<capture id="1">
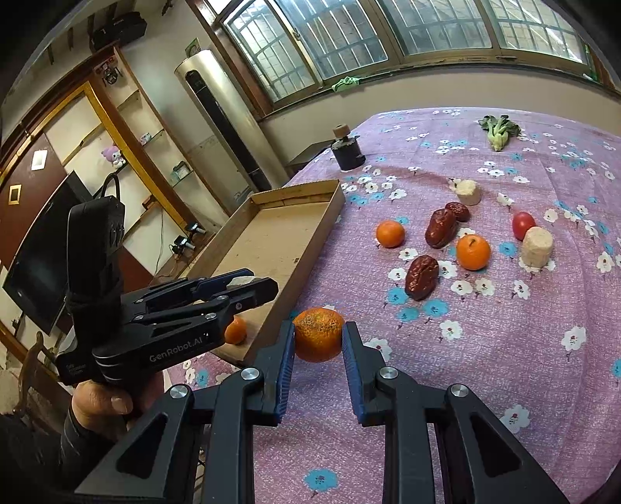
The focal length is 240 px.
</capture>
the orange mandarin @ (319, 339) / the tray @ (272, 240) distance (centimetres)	28.4
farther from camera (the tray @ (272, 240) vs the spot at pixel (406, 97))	spot at pixel (406, 97)
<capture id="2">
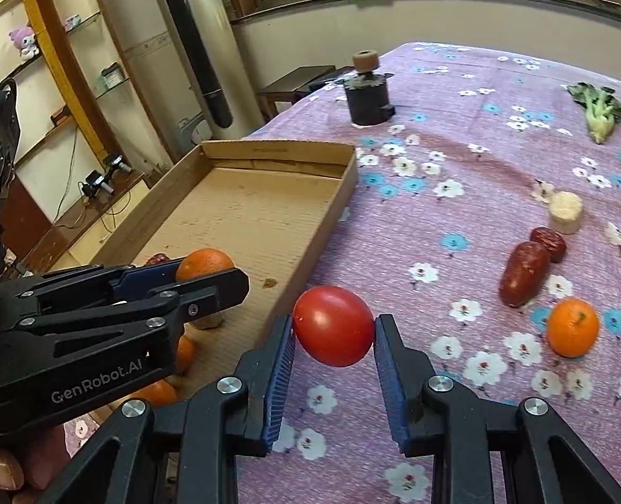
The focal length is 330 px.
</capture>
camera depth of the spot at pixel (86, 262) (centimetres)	145.1
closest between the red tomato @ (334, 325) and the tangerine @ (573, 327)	red tomato
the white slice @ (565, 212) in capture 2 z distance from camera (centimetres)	19.3
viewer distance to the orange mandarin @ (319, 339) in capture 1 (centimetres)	12.1
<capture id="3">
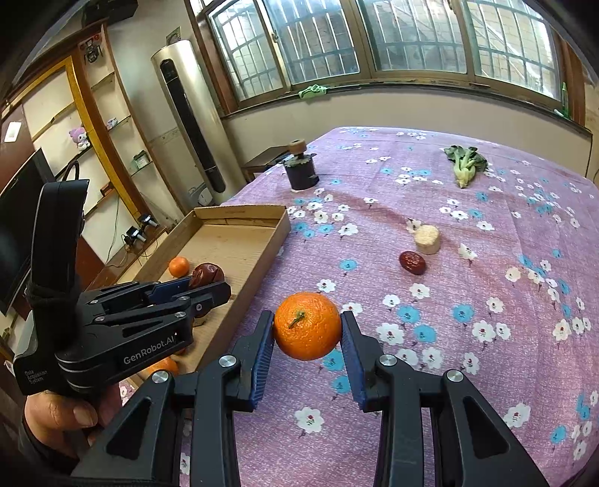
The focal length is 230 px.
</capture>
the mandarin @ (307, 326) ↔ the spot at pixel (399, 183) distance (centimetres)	34.8
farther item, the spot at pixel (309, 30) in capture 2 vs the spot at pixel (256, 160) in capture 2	spot at pixel (309, 30) in capture 2
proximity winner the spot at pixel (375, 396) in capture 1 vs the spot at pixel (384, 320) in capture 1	spot at pixel (375, 396) in capture 1
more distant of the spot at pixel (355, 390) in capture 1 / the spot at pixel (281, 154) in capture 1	spot at pixel (281, 154) in capture 1
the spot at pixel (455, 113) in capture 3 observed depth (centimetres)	83.7
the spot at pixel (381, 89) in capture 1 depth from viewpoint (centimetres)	110.3
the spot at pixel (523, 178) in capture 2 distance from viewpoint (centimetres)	24.5
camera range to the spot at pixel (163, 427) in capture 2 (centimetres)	6.8
